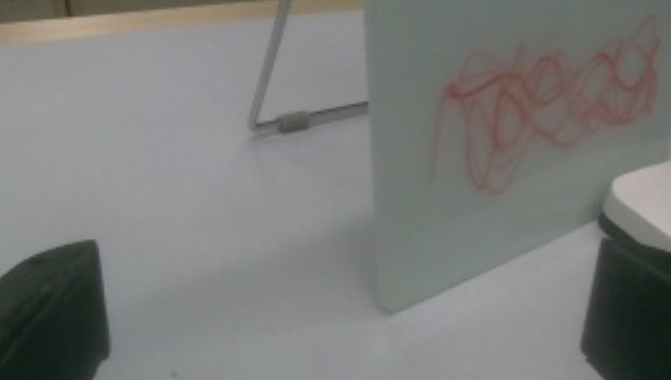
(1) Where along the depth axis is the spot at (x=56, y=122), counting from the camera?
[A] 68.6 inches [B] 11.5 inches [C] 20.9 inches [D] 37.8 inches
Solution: B
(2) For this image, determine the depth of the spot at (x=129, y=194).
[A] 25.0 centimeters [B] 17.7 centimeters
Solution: A
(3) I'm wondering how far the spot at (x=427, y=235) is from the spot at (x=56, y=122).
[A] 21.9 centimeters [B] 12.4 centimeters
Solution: A
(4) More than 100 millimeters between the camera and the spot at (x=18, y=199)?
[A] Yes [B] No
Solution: A
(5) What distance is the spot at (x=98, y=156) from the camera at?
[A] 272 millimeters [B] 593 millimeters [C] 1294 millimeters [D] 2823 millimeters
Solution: A
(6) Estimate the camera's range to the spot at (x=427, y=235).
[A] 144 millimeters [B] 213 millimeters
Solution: B
